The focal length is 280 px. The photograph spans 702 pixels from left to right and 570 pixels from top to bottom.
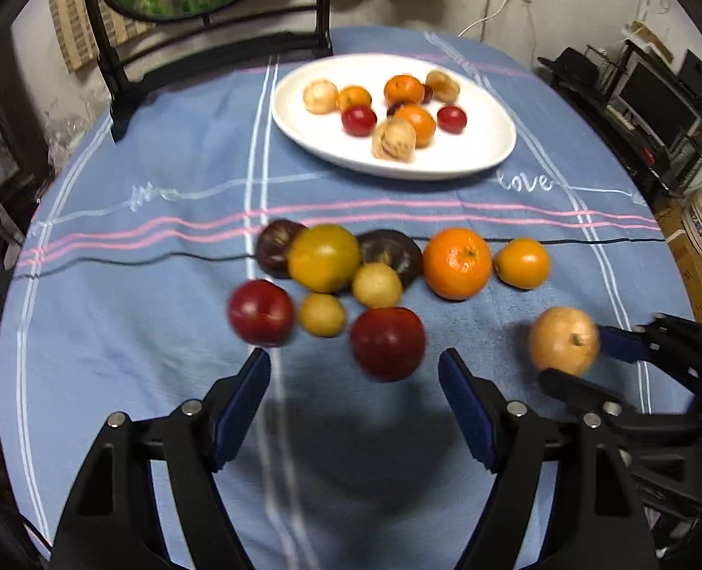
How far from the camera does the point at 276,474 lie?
133mm

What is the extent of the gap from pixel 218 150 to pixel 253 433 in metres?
0.26

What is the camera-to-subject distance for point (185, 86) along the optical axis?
0.32 m

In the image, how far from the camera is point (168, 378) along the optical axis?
0.15 metres

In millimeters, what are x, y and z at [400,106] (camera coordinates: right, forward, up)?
(49, 236, 175)

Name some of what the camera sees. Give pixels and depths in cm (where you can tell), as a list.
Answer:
- white plate [491,154]
- dark red fruit [387,343]: 13.6 cm
- tabletop [123,283]: 17.7 cm

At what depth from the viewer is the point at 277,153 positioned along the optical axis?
0.781 feet

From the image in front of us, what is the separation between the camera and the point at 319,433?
0.15 m

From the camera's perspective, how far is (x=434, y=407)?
0.505ft

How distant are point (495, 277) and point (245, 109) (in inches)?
12.52

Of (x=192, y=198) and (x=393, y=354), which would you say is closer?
(x=393, y=354)

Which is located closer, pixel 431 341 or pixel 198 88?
pixel 431 341

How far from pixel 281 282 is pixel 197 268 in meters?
0.07

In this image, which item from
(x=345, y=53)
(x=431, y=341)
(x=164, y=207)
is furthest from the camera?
(x=345, y=53)

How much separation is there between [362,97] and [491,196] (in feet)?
0.52

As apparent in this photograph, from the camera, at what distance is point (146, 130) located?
0.27 meters

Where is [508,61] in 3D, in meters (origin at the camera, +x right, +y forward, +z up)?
(0.330, 0.383, 0.465)

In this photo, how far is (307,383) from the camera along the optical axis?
160 mm
